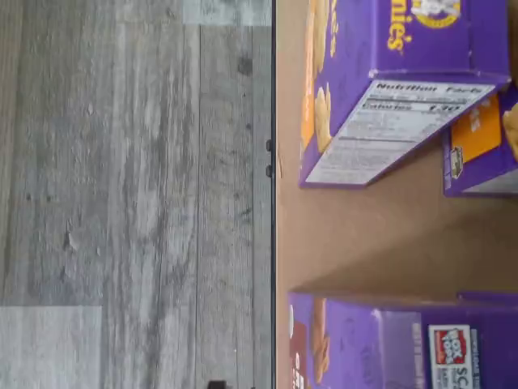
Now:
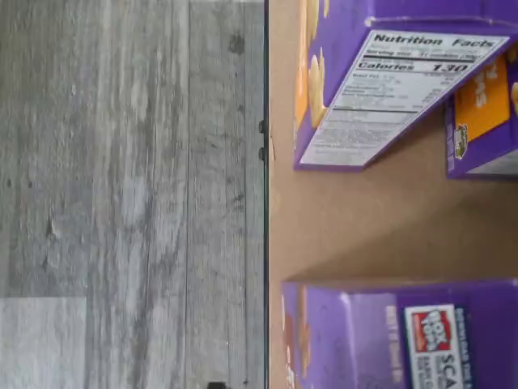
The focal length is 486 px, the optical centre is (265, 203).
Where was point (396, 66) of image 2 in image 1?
[396, 107]
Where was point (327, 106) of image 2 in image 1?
[333, 136]
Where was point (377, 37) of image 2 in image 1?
[379, 85]
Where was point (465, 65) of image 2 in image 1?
[457, 106]
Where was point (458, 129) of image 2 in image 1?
[454, 150]
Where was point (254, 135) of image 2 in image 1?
[261, 152]
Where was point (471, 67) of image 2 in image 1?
[463, 107]
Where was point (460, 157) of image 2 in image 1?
[456, 177]
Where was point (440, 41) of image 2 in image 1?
[435, 88]
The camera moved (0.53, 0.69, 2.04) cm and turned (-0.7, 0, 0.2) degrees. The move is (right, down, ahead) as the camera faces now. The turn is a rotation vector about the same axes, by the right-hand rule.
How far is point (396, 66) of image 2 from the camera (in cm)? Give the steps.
Same point in image 1: (396, 107)
Lens distortion: small
With the camera's turn undone = (396, 107) rotated by (0.7, 0, -0.2) degrees = (396, 100)
Shift in y = 100 - 66 = 34 px
Pixels from centre = 100 - 203 = -103 px
Depth = (focal length * move down - pixels from centre * move ahead) / shift = (486 * 0.69 - (-103) * 2.04) / 34 = (335.34 - (-210.12)) / 34 = 545.46 / 34 = 16.0 cm
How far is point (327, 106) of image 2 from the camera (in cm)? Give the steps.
Same point in image 1: (333, 136)
Lens distortion: small
With the camera's turn undone = (333, 136) rotated by (0.7, 0, -0.2) degrees = (333, 130)
Shift in y = 130 - 106 = 24 px
Pixels from centre = 130 - 203 = -73 px
Depth = (focal length * move down - pixels from centre * move ahead) / shift = (486 * 0.69 - (-73) * 2.04) / 24 = (335.34 - (-148.92)) / 24 = 484.26 / 24 = 20.2 cm
